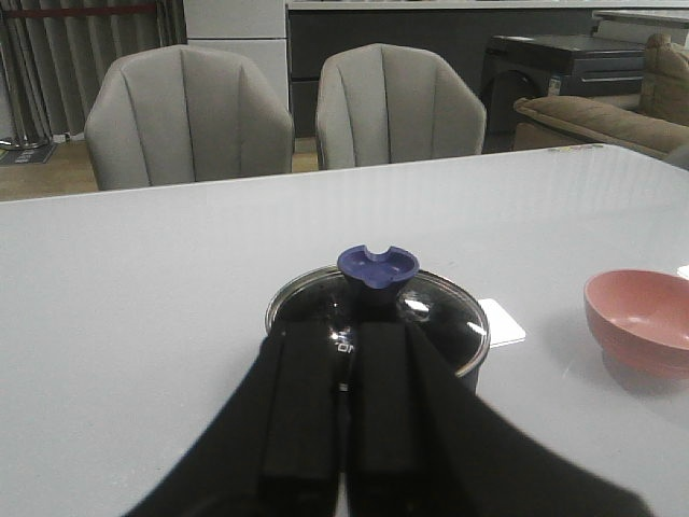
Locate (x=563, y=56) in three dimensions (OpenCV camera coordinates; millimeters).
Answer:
(808, -660, 1972)

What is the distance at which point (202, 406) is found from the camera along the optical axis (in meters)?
0.450

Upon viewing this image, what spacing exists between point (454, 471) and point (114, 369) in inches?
19.30

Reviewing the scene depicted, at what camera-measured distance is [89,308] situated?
578mm

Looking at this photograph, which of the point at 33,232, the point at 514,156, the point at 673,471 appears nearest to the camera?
the point at 673,471

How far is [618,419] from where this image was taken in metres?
0.437

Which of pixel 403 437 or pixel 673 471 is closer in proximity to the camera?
pixel 403 437

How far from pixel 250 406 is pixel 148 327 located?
0.507 meters

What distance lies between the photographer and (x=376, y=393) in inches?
3.60

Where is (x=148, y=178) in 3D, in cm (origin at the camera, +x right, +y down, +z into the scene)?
(-48.7, -13.9, 130.9)

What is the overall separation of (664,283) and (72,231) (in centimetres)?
73.4

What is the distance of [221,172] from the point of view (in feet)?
4.513

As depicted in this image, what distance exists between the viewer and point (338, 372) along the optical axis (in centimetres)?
9.6

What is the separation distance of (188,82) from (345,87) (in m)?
0.394

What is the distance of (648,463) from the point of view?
1.300 ft

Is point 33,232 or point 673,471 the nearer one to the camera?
point 673,471

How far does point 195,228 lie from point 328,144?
62.5cm

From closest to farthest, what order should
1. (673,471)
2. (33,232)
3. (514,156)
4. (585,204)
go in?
(673,471), (33,232), (585,204), (514,156)

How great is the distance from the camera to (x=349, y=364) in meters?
0.102

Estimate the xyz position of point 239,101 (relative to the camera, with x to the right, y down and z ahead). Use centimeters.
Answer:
(-26.6, -33.3, 132.7)

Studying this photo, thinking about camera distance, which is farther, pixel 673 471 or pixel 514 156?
pixel 514 156

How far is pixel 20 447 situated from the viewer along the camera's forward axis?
0.409m

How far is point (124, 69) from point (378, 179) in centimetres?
71.7
